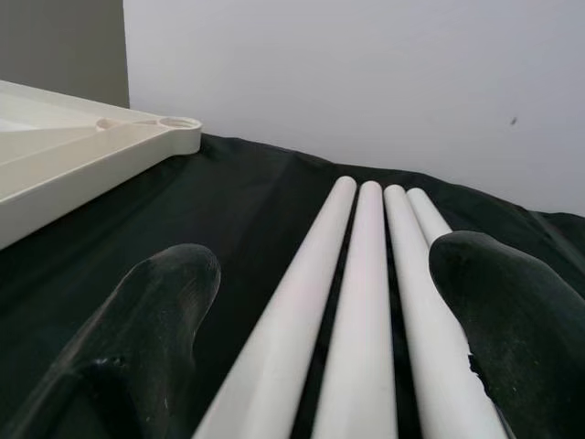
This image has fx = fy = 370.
When pixel column 20, row 204 and pixel column 111, row 317 are compared by camera distance, the farther is pixel column 20, row 204.
The depth of pixel column 416, row 45 is 18 inches.
Going straight from pixel column 111, row 317 to pixel column 484, row 51 covers 20 inches.
Between pixel column 54, row 245 and pixel column 418, row 217, the lens is nearest to pixel column 54, row 245.
Seen from the camera, pixel column 484, row 51 lies at a depth of 17 inches.
